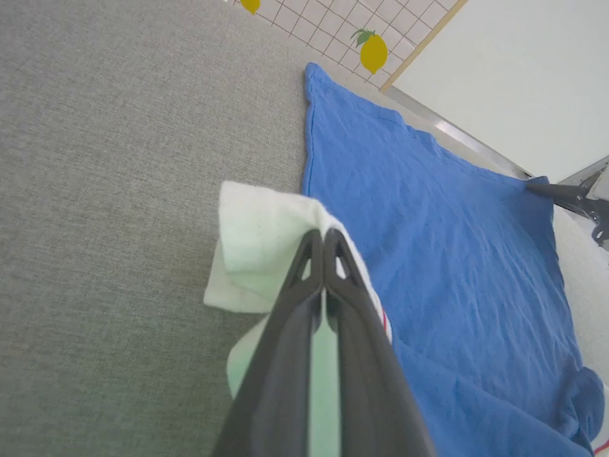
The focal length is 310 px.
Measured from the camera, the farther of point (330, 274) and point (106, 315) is point (106, 315).
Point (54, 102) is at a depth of 6.1 in.
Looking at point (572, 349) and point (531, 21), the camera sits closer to point (572, 349).
